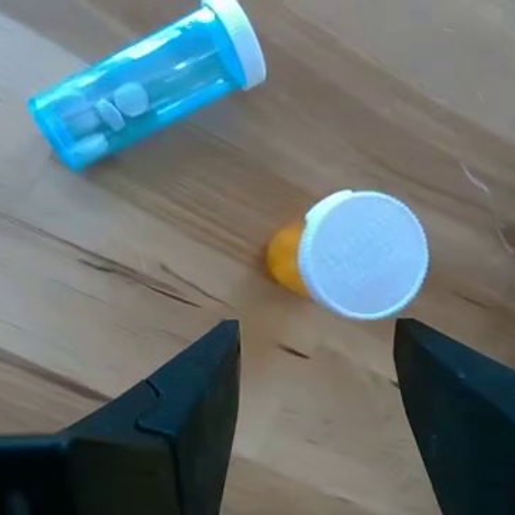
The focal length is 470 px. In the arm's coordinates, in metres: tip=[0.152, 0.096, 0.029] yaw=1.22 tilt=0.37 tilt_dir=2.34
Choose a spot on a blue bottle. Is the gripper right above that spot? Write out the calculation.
Blue bottle: at (146, 85)
Going straight down, the gripper lands at: (290, 309)
Gap right in the picture ≈ -0.044 m
Gap up in the picture ≈ 0.066 m
Picture right, in the arm's axes = (cos(yaw), sin(yaw)) = (cos(1.22), sin(1.22)) = (0.344, 0.939)
Picture up, in the arm's axes = (-sin(yaw), cos(yaw)) = (-0.939, 0.344)
Move = gap right × picture right + gap up × picture up = -0.044 × (0.344, 0.939) + 0.066 × (-0.939, 0.344) = (-0.077, -0.019) m
New position = tip + move = (0.152, 0.096) + (-0.077, -0.019) = (0.075, 0.077) m
Distance to move = √((-0.077)² + (-0.019)²) = 0.079 m
Lined up (within 0.02 m)? 0.079 ≥ 0.02, so no
